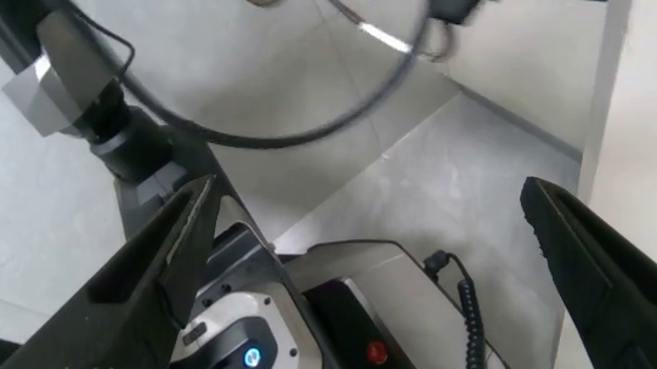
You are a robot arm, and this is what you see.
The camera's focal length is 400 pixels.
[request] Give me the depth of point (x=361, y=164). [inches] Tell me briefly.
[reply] Point (x=361, y=164) sits 39.6 in from the camera.
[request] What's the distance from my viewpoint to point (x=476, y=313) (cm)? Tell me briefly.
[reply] In this image, the depth of point (x=476, y=313) is roughly 50.9 cm.
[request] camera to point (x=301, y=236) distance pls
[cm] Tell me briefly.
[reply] In camera coordinates, point (x=301, y=236) has a depth of 98.9 cm.
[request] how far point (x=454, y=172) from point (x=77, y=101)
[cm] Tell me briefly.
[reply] Measured point to point, point (x=454, y=172) and point (x=77, y=101) are 72.4 cm apart.
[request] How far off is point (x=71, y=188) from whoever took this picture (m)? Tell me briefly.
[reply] Along the camera's viewing axis, point (x=71, y=188) is 0.695 m out.
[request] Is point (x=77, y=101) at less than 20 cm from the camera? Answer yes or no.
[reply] no
